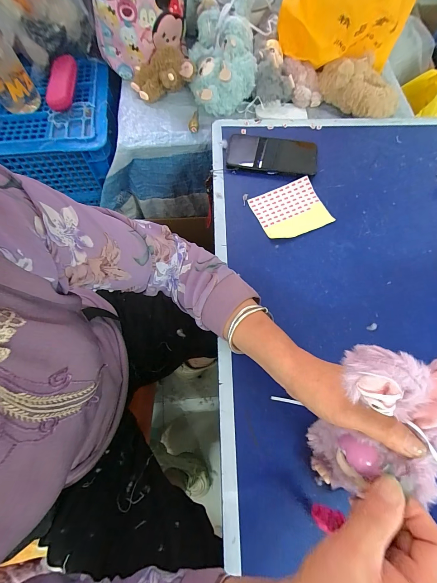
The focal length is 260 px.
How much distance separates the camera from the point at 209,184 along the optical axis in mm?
503

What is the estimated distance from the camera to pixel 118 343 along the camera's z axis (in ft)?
1.50

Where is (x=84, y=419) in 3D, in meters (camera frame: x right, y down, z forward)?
(-0.166, 0.158, 0.325)

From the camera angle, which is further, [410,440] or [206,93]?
[206,93]

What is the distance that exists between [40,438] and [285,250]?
1.283 ft

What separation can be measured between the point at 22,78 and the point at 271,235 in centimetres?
57.5

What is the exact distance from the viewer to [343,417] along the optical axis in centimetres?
23.1

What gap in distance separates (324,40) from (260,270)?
478mm

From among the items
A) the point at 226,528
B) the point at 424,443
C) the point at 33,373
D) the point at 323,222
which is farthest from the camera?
the point at 323,222

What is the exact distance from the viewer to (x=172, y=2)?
482 mm

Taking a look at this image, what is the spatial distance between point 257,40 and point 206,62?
0.12m

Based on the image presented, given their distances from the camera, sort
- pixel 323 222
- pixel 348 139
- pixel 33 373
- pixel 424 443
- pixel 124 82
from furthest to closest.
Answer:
1. pixel 124 82
2. pixel 348 139
3. pixel 323 222
4. pixel 33 373
5. pixel 424 443

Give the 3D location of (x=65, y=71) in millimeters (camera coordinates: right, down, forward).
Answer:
(-308, -444, 527)

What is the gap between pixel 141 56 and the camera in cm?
53.5

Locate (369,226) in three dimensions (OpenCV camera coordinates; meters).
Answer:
(0.259, -0.112, 0.448)

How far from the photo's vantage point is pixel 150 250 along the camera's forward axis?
31.9 cm

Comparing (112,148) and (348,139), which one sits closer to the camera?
(348,139)

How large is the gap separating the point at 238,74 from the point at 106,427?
0.68 meters

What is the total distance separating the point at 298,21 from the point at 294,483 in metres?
0.78

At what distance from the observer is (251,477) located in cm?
32.5

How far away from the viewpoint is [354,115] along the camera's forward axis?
53.6 centimetres

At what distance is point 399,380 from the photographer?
181mm
